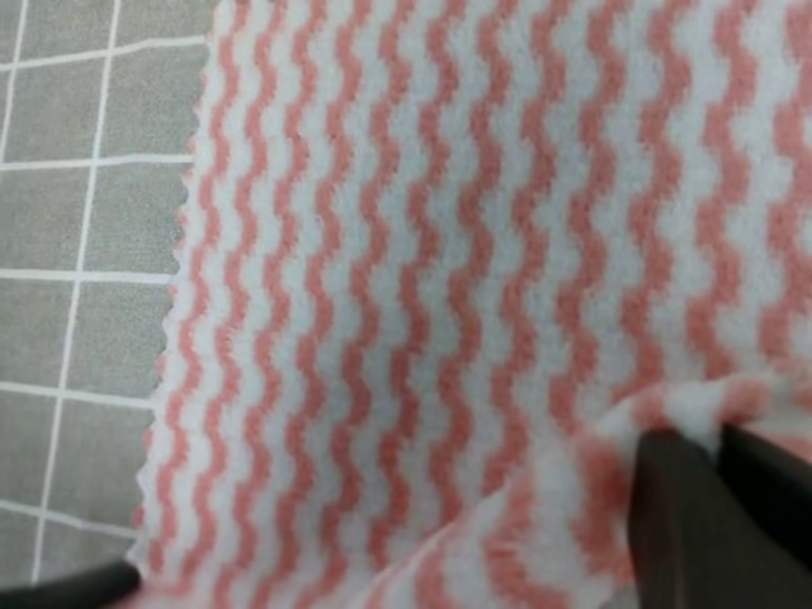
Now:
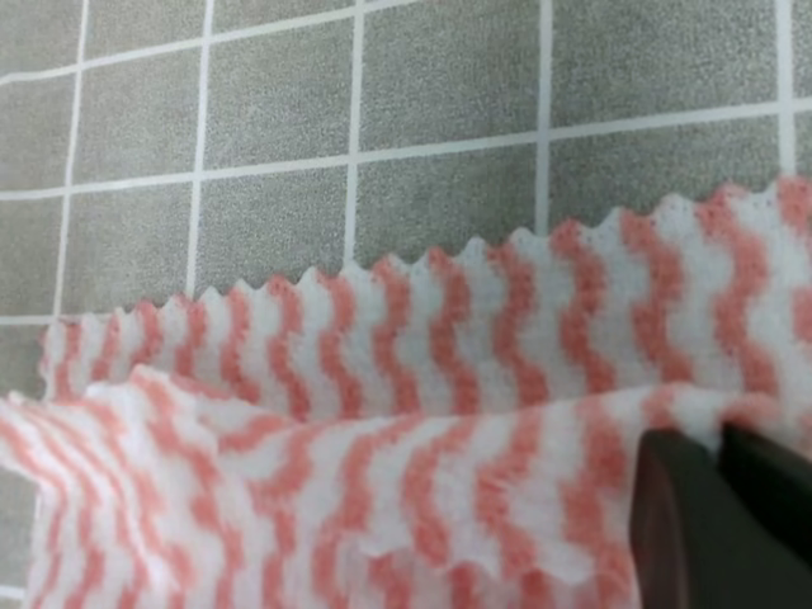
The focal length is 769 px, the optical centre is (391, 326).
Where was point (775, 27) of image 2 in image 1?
out of view
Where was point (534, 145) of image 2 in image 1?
out of view
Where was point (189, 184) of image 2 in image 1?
out of view
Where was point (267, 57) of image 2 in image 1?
out of view
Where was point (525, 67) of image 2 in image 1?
out of view
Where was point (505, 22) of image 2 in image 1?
out of view
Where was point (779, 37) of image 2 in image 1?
out of view
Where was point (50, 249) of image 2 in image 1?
out of view
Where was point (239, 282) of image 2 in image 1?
out of view
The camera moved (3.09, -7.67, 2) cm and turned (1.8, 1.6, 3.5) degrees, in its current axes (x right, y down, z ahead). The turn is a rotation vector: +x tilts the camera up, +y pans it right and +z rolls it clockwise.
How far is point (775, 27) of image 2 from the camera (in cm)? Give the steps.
Same point in image 1: out of view, so can't triangulate
Depth by eye: about 15.5 cm
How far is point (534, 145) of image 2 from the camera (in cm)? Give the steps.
Same point in image 1: out of view, so can't triangulate
Depth by eye: about 17.2 cm
